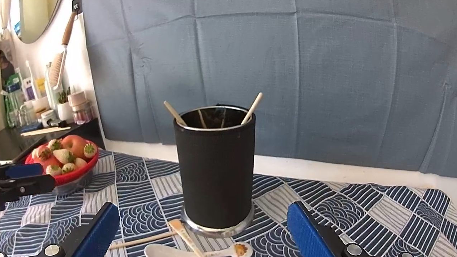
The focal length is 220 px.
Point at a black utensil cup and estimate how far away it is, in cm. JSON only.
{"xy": [215, 155], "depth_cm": 24.9}
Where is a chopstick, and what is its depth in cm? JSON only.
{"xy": [247, 118], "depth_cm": 27.1}
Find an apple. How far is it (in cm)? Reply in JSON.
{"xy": [74, 143], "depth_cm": 42.3}
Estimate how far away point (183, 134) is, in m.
0.25
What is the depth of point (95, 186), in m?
0.43
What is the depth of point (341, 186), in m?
0.35
